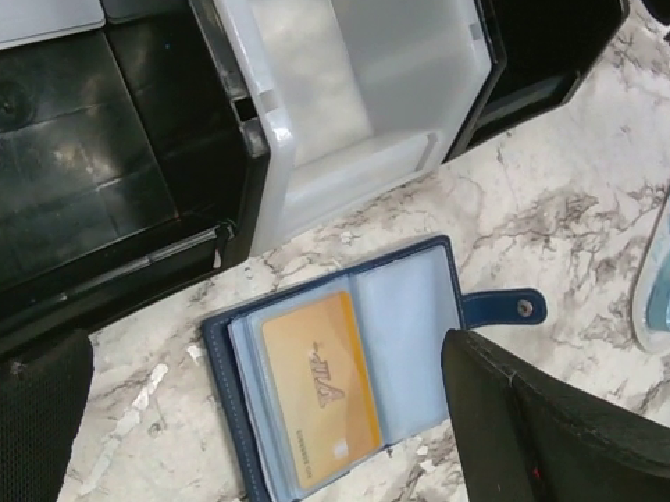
Give the distance from the end effector fingertips to the open holder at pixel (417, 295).
(A) 51.2 centimetres
(B) 31.6 centimetres
(C) 12.1 centimetres
(D) 19.5 centimetres

D

In the left-right direction, how far is the gold card from the fingers?
(A) right: 2.2 centimetres
(B) left: 2.2 centimetres

A

How far must I push the gripper forward so the fingertips line up with the gold card?
(A) 14.6 centimetres
(B) 6.8 centimetres
(C) 3.2 centimetres

B

